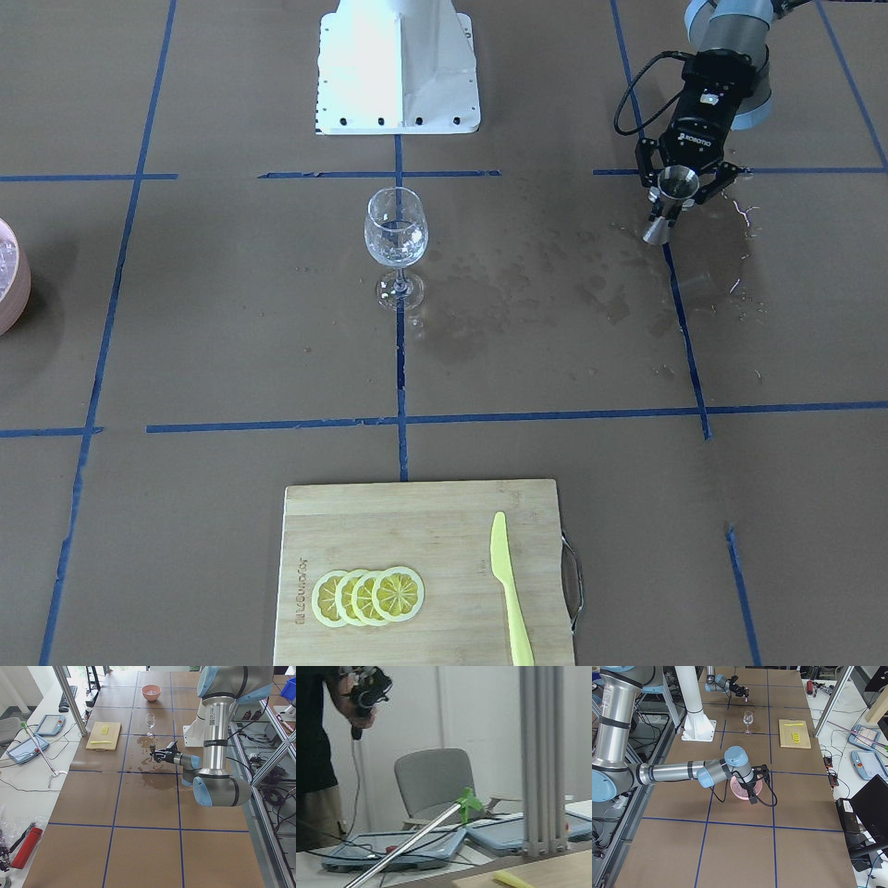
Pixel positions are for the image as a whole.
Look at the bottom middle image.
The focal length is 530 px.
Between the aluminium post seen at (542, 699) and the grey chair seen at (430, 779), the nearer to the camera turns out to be the aluminium post.
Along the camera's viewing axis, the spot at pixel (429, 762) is 241.2 cm out.
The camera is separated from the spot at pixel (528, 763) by 77.4 cm.
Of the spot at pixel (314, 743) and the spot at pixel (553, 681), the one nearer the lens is the spot at pixel (553, 681).
